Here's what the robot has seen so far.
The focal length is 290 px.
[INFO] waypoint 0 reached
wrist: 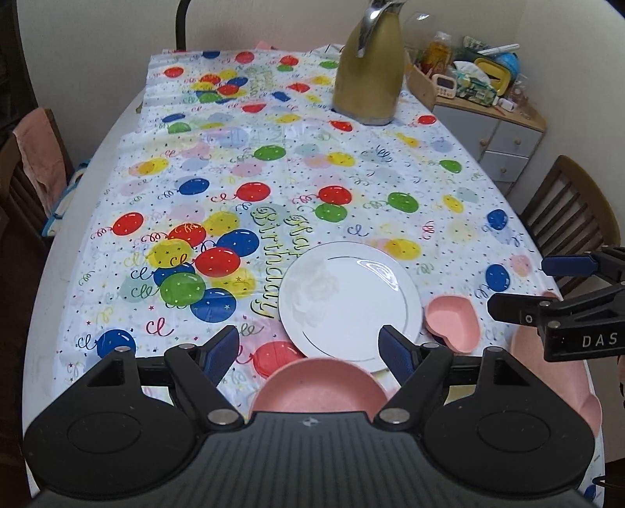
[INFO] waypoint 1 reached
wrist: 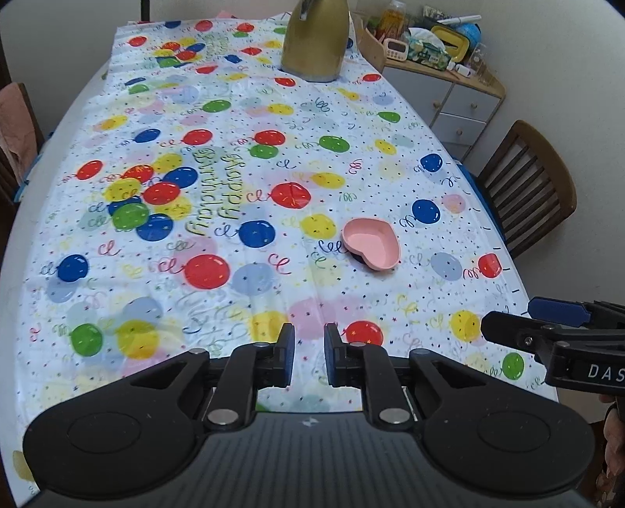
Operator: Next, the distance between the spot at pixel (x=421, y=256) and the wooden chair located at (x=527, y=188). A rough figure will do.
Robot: Around 857 mm
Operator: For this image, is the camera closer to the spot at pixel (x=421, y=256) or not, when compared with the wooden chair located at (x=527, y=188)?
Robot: Yep
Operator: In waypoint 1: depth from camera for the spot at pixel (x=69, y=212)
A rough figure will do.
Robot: Around 304 mm
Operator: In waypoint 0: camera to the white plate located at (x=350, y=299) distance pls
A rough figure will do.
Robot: Around 317 mm
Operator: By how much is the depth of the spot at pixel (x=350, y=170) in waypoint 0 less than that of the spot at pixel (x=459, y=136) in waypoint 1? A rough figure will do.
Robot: 552 mm
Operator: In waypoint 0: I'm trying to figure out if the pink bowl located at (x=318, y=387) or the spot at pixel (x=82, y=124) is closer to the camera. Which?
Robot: The pink bowl located at (x=318, y=387)
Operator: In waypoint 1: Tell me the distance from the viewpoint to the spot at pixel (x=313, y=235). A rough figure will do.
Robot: Around 355 mm
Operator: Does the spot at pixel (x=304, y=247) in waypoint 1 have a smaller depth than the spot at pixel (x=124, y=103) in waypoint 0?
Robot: Yep
